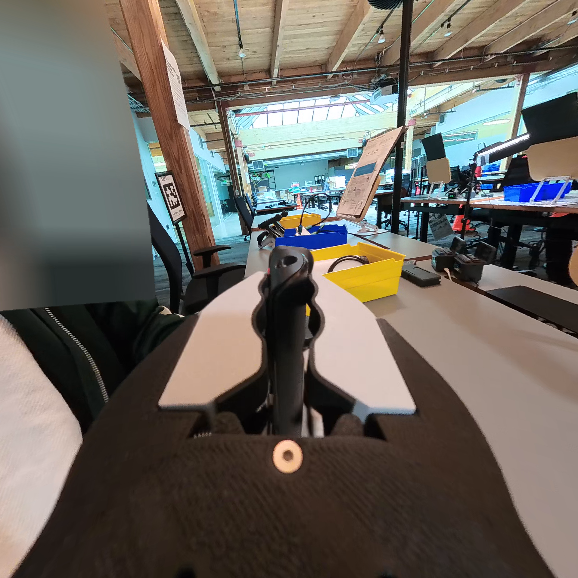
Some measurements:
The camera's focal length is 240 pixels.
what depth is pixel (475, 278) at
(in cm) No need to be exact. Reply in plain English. Close to 63 cm.
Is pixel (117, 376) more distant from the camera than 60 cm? no
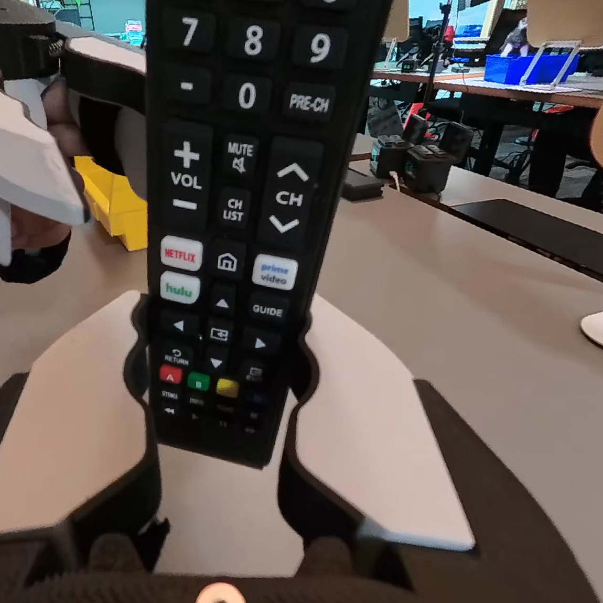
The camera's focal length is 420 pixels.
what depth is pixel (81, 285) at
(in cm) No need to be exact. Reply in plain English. Close to 40 cm.
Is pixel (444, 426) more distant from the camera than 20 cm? no
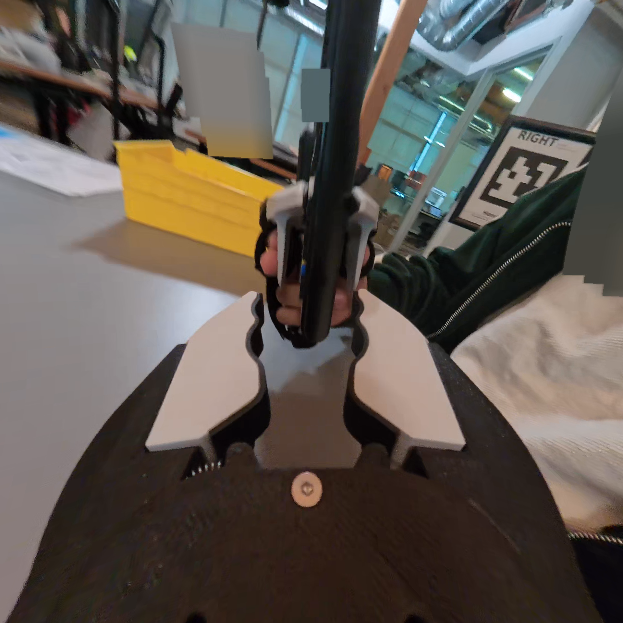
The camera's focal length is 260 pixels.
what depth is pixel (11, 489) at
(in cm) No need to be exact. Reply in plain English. Close to 13 cm.
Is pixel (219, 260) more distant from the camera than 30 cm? yes
